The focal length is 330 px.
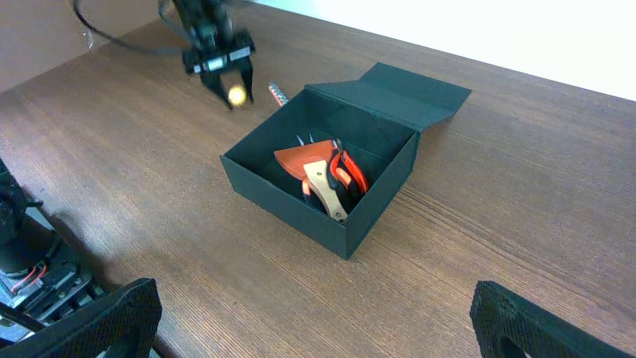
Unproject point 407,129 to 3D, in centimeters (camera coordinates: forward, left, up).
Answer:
(44.1, -12.1, 6.7)

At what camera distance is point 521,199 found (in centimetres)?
44.6

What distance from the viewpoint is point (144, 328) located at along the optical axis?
0.087 metres

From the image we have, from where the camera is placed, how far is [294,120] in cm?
52.0

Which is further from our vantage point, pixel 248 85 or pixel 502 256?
pixel 248 85

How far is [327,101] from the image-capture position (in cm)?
50.4

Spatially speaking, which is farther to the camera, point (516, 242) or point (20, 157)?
point (20, 157)

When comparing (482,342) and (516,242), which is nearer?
(482,342)

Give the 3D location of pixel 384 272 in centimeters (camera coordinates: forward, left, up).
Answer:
(39.3, -8.0, -11.3)

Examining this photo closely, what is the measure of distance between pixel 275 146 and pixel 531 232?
370mm

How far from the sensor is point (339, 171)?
461mm

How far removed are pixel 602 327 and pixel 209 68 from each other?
1.783ft

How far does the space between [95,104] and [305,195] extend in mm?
538

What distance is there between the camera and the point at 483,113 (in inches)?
22.30

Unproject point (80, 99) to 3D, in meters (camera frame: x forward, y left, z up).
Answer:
(0.698, 0.520, 0.174)

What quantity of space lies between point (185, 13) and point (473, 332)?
0.497 metres

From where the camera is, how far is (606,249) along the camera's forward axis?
0.391 meters

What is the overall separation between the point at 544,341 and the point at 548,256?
1.320ft

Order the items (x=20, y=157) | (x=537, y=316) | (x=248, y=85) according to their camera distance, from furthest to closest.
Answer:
(x=20, y=157)
(x=248, y=85)
(x=537, y=316)

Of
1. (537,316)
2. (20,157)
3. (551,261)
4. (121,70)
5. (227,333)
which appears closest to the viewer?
(537,316)

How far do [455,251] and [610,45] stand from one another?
463 millimetres

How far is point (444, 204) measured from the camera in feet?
1.474

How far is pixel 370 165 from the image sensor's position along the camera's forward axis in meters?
0.503
